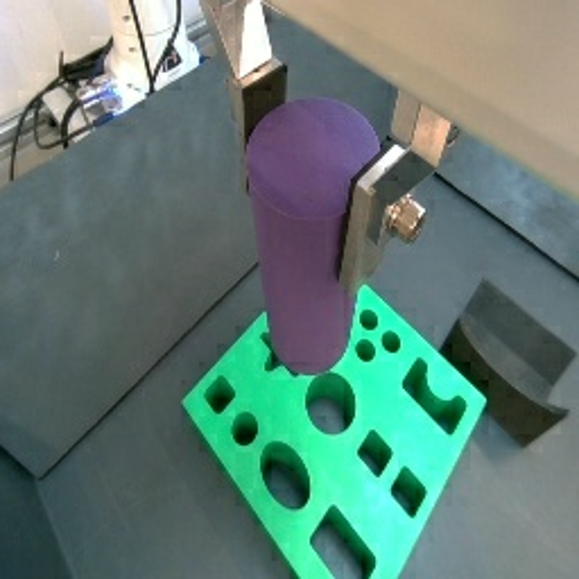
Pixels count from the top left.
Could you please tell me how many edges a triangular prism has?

A triangular prism has nine edges.

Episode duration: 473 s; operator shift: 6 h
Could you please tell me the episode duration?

473 s

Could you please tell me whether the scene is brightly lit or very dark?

Fairly brightly lit

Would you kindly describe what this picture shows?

A robot gripper holds a purple cylinder above a green board with variously shaped holes, with a dark curved block nearby on a grey surface.

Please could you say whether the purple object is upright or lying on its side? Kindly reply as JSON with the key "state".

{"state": "upright"}

Give the depth of the green block at column 249, row 419 relative to the camera.

~14.3 inches

